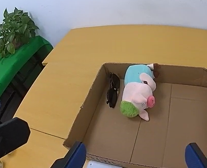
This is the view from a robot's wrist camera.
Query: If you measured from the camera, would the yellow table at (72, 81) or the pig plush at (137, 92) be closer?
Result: The pig plush.
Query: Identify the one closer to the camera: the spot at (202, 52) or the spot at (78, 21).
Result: The spot at (202, 52).
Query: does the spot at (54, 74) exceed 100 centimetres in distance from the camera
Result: No.
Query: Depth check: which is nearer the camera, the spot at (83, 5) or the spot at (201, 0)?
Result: The spot at (201, 0).
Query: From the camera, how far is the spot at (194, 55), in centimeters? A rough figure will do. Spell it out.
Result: Fifty-nine centimetres.
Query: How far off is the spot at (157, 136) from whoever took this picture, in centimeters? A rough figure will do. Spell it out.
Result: Forty centimetres.
